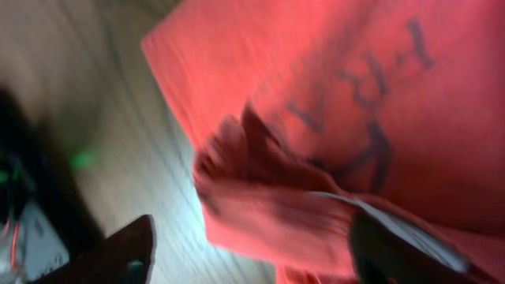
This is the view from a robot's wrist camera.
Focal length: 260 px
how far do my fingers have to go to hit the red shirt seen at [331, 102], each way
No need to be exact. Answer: 49 mm right, 27 mm up and 80 mm forward in the gripper frame.
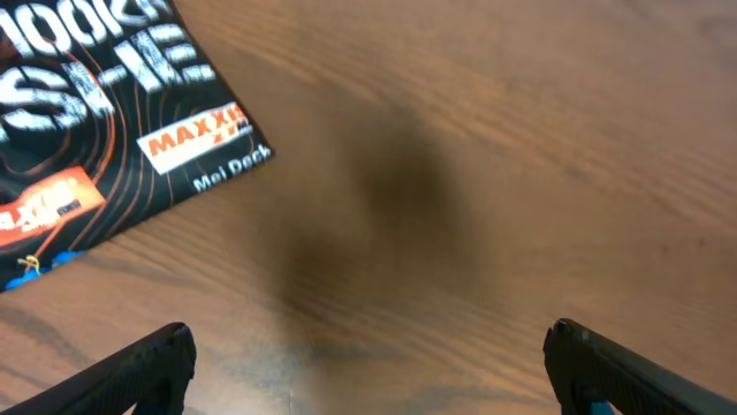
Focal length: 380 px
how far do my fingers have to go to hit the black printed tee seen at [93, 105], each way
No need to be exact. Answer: 183 mm left, 25 mm up and 179 mm forward in the gripper frame.
